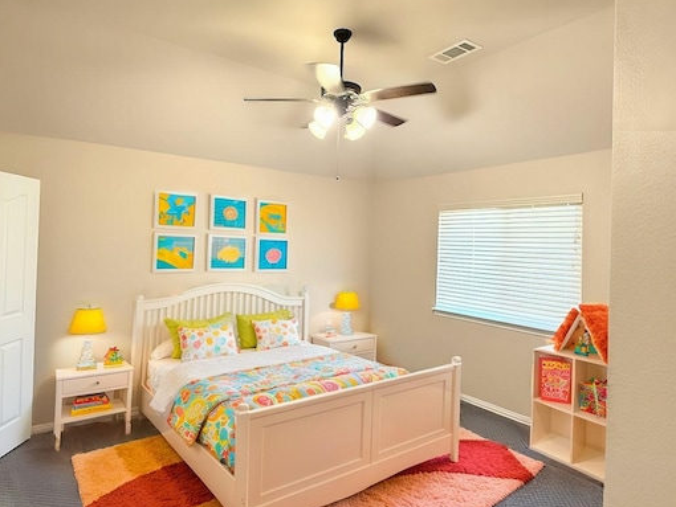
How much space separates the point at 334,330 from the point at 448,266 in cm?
162

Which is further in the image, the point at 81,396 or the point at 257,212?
the point at 257,212

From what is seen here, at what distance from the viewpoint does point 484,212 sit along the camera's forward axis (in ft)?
15.0

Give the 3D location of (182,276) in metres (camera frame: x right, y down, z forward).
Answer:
(-1.57, 0.22, 4.40)

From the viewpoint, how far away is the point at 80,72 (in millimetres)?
3287

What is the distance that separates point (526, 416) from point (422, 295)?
1662mm

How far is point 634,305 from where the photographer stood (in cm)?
102

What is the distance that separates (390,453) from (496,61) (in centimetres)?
295

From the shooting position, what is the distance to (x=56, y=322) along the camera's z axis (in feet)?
12.4

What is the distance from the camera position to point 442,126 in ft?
13.9

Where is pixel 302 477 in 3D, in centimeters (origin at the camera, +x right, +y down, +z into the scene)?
(-20, 127, 253)

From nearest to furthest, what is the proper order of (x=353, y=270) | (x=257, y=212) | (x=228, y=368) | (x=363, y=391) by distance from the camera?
(x=363, y=391) → (x=228, y=368) → (x=257, y=212) → (x=353, y=270)

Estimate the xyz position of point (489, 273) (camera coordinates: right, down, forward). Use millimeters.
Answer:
(1584, 201, 4555)

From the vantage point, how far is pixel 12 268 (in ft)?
10.7

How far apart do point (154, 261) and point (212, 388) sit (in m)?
1.71

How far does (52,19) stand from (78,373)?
105 inches

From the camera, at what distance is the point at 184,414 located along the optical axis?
3.01m

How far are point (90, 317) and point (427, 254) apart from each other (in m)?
3.49

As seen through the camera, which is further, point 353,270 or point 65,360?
point 353,270

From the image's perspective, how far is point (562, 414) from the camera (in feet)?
11.3

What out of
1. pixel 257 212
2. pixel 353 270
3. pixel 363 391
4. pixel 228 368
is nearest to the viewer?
pixel 363 391

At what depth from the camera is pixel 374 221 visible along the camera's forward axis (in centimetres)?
582
